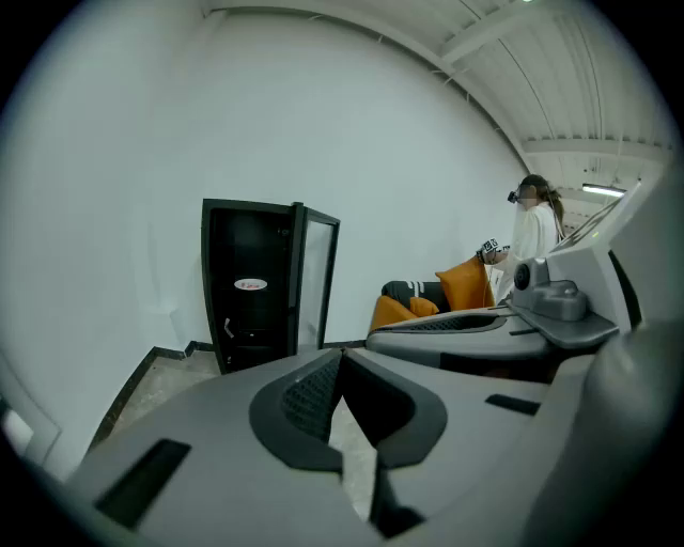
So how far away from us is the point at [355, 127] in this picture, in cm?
89.1 cm
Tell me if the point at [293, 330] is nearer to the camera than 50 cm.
no
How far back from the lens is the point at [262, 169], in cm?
80.0 cm
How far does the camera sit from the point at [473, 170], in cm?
130.0 cm
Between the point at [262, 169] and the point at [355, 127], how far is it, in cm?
69.1 cm
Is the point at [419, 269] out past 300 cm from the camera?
no
